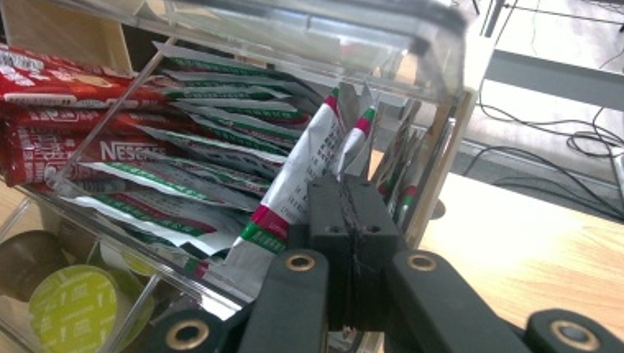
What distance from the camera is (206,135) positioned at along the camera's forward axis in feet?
0.59

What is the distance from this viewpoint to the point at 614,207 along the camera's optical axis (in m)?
1.46

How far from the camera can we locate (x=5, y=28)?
0.688 feet

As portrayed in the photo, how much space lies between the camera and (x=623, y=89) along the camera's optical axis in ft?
4.92

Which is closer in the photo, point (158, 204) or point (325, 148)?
point (325, 148)

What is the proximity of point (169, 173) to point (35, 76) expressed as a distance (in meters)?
0.06

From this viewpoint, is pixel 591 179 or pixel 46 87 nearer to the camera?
pixel 46 87

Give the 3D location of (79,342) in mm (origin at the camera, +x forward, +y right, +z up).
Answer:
(205, -137, -97)

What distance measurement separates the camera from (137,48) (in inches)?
11.02

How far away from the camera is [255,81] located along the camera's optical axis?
0.15 metres

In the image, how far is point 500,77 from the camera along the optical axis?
5.540 ft

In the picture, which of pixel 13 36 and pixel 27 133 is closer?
pixel 27 133

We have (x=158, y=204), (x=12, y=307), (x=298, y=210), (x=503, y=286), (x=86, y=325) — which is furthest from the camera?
(x=503, y=286)

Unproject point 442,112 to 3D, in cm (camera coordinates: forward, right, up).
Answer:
(12.3, 4.5, 2.2)

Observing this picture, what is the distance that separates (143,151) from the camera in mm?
162

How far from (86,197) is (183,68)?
0.07 metres

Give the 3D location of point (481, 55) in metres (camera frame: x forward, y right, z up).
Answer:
(0.141, 0.067, 0.048)

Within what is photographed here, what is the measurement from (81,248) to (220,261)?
0.22m

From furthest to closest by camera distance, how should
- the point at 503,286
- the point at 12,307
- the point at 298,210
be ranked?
the point at 503,286, the point at 12,307, the point at 298,210

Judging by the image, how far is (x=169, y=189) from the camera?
0.456 feet

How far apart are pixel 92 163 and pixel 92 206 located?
0.02 m

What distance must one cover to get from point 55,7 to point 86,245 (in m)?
0.17
